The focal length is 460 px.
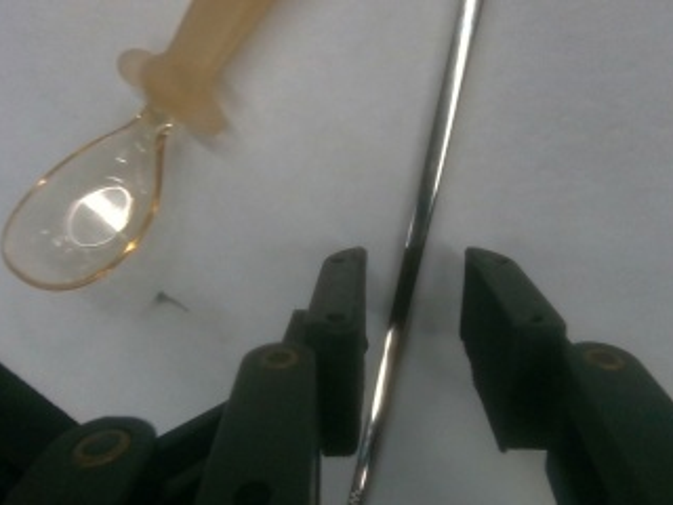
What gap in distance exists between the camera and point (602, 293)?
111mm

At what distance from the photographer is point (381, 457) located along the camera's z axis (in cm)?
12.5

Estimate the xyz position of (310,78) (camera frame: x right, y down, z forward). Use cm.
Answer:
(-0.6, -4.3, 11.4)

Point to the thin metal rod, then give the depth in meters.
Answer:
(423, 211), 0.114 meters

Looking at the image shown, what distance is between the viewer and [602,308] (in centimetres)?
11.1

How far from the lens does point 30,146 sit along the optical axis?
12.5 cm

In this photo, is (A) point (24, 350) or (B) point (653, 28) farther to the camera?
(A) point (24, 350)

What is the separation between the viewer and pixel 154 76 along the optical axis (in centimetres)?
10.8

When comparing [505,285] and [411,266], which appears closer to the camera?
[505,285]

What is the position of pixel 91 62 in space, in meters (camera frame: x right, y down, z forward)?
(-0.062, -0.048, 0.120)

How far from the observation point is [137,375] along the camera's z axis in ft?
0.43

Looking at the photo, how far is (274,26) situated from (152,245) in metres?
0.06

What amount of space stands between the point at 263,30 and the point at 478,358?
91mm

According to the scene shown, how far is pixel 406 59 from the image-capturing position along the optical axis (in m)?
0.11

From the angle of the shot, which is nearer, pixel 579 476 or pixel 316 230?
pixel 579 476

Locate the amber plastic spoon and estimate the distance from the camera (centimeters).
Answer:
(85, 215), 12.5 centimeters

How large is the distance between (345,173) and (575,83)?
0.06 metres

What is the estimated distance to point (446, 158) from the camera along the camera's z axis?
112mm

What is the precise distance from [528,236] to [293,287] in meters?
0.06
